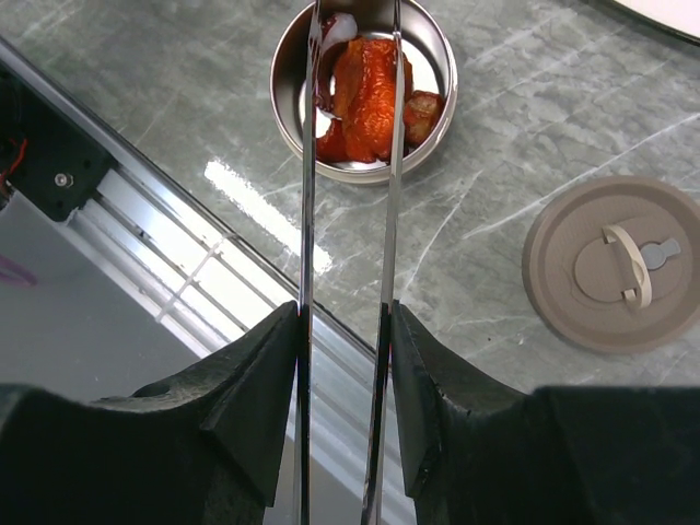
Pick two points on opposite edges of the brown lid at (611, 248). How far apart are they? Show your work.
True span ≈ 11.3 cm
Edges: (611, 177), (611, 351)
Span in pixels = 351 − 177 = 174 px
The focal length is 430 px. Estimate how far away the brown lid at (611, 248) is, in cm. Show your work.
Depth = focal length × true span / span in pixels = 430 × 11.3 / 174 = 27.9 cm
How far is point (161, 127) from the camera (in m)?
0.33
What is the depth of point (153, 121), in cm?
33.1
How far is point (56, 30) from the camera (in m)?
0.34
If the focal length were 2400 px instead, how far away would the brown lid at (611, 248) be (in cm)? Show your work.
Depth = focal length × true span / span in pixels = 2400 × 11.3 / 174 = 155.9 cm
